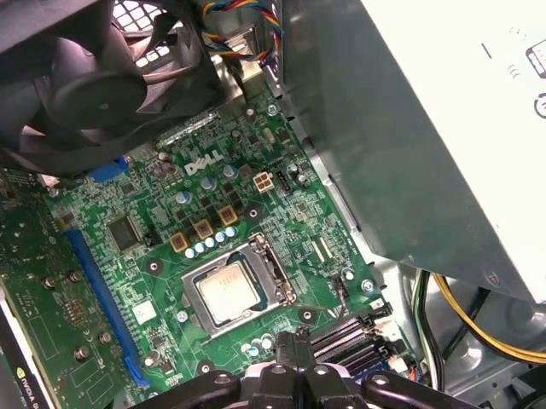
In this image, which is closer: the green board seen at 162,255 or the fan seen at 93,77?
The fan

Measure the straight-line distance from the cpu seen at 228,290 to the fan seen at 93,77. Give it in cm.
14.4cm

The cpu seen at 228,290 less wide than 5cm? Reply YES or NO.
YES

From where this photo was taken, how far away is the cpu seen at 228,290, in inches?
8.5in

